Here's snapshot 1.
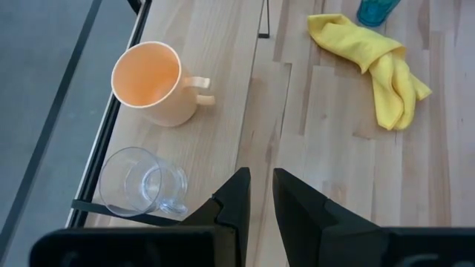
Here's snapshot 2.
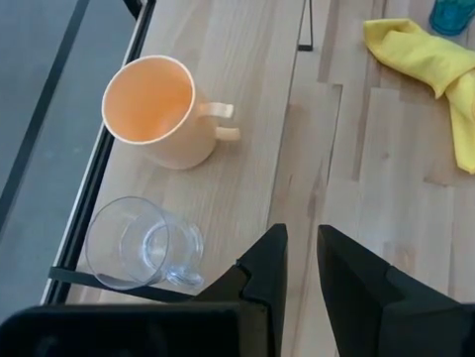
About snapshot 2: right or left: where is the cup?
left

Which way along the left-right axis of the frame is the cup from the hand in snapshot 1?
left

